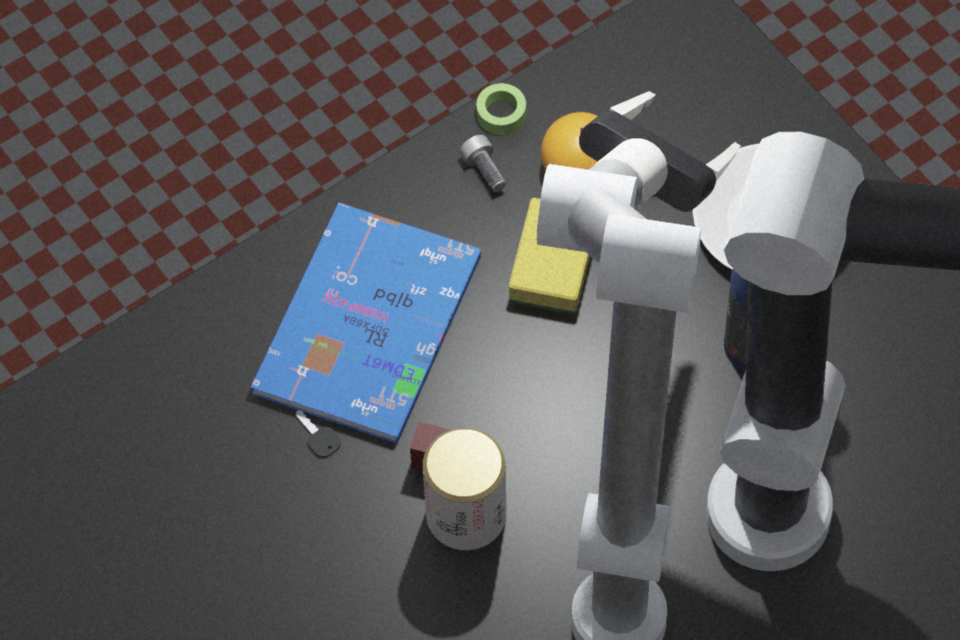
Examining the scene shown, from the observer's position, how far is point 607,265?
234.9cm

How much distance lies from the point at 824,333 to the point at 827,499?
0.344m

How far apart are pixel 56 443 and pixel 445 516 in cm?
38.9

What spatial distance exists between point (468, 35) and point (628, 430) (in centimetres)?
165.5

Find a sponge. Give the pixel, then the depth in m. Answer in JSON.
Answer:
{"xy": [546, 272], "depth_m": 2.969}

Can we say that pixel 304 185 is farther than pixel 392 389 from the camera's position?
Yes

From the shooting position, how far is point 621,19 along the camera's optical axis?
314.7 centimetres

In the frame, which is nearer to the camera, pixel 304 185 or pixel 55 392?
pixel 55 392

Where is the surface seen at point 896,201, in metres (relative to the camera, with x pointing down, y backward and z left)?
(-0.092, -2.421, -0.323)

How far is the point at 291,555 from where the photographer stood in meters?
2.865

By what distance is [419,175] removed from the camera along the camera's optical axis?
306.2 centimetres

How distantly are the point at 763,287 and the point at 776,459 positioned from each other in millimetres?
284

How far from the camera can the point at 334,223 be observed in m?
3.020

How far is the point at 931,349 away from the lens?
2959mm

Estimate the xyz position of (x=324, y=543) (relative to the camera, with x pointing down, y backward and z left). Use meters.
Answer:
(0.205, -2.871, 0.143)

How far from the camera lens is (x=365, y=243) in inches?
118.43

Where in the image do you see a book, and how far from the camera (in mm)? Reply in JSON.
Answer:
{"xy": [367, 322], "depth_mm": 2966}

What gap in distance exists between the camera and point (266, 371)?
115.83 inches
